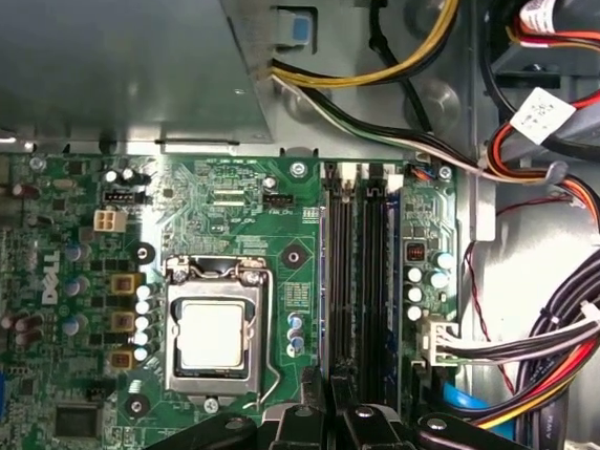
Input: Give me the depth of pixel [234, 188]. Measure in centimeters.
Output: ~20.9 cm.
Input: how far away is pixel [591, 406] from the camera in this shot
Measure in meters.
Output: ~0.220 m.
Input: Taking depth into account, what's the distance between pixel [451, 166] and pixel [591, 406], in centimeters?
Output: ~14.9 cm.
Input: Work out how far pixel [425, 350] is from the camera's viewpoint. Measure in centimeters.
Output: ~19.3 cm.
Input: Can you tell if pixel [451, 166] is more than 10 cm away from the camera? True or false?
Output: True.
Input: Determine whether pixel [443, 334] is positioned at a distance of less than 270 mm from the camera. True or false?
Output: True.
